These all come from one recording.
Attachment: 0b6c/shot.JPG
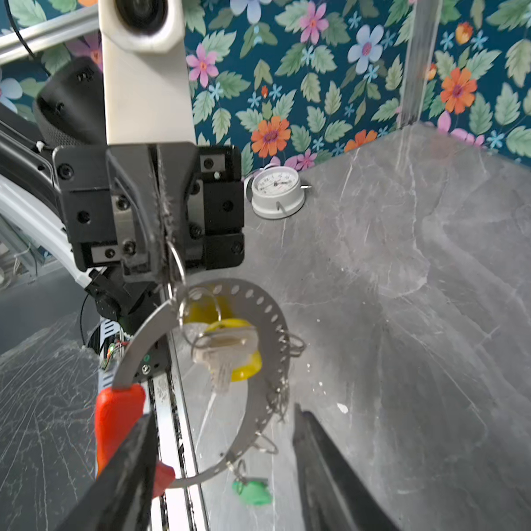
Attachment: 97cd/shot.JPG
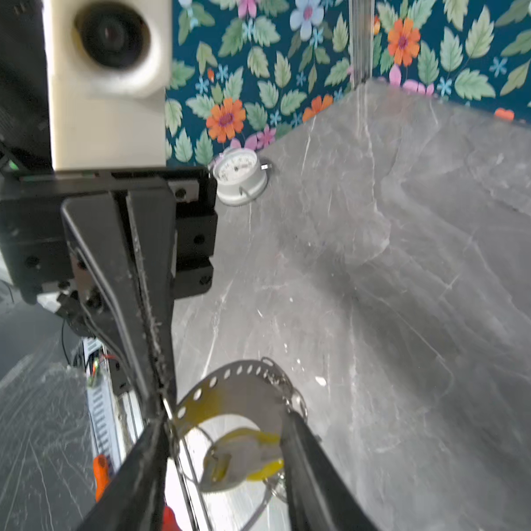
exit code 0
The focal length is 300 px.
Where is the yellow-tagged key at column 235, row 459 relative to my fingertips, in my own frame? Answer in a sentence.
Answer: Shift 0.2 inches right, 1.6 inches down and 0.6 inches forward.
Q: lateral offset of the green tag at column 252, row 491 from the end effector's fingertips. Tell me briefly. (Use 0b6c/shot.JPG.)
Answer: About 1.2 inches right, I think.
